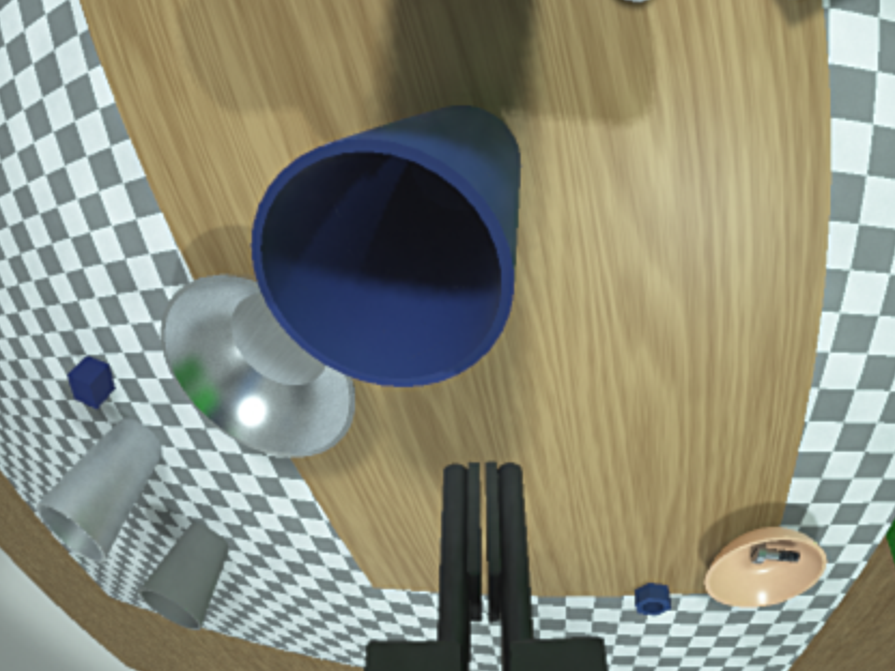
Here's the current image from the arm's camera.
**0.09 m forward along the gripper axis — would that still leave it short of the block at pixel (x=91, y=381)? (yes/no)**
yes

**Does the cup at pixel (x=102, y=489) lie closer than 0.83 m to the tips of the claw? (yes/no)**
yes

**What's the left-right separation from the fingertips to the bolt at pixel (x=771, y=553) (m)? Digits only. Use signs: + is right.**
0.194

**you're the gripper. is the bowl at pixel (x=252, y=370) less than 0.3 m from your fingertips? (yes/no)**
yes

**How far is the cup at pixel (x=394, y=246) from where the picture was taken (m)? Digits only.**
0.194

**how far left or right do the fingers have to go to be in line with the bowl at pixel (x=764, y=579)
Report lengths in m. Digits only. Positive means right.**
0.209

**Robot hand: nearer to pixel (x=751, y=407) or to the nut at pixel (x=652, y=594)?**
pixel (x=751, y=407)

